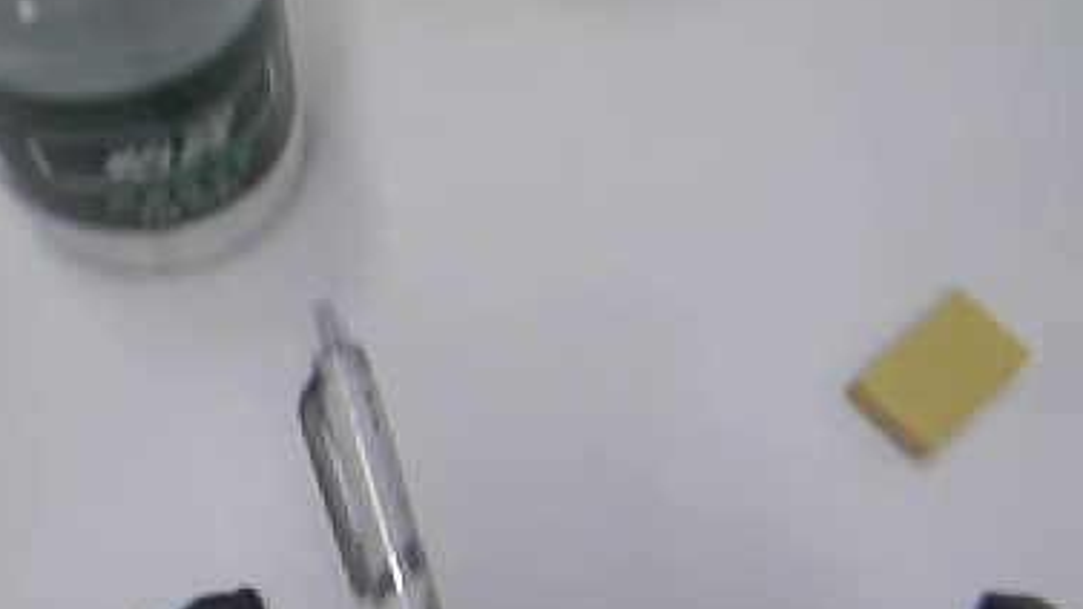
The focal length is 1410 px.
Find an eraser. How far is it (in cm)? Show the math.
Pixel: (958, 360)
Endpoints: (883, 426), (996, 319)
Size in the image = √((996 − 883)² + (426 − 319)²) = 156 px
Real size ≈ 3.3 cm
Distance = focal length × real size / size in the image = 1410 × 3.3 / 156 = 29.8 cm
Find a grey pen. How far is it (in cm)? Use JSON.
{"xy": [343, 412], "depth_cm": 27.4}
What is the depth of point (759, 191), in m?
0.309
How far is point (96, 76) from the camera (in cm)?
21.4
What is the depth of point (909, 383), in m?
0.285
